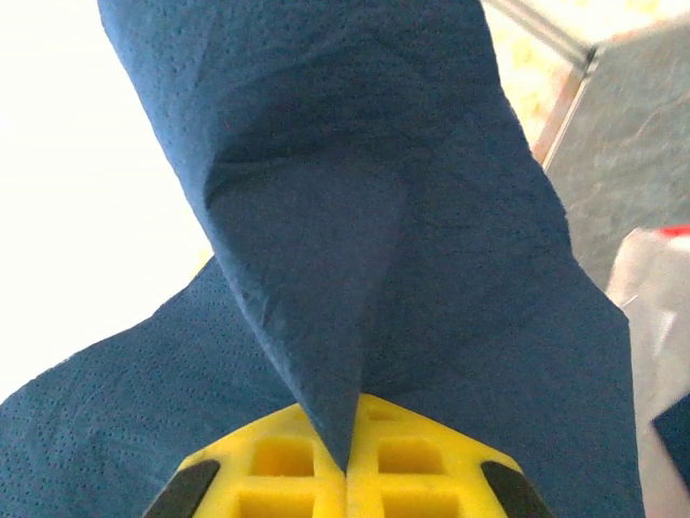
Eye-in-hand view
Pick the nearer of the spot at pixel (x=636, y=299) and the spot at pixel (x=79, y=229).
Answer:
The spot at pixel (x=636, y=299).
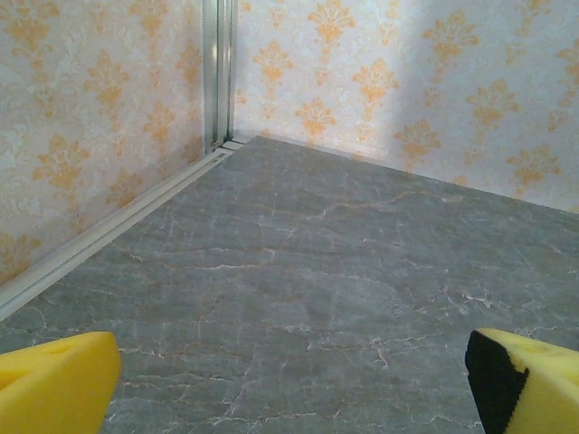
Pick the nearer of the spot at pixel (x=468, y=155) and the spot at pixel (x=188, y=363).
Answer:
The spot at pixel (x=188, y=363).
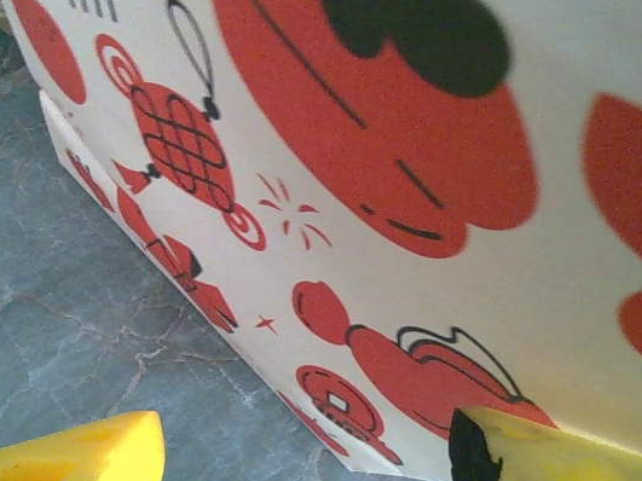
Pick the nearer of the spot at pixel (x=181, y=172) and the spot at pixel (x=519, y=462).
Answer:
The spot at pixel (x=519, y=462).
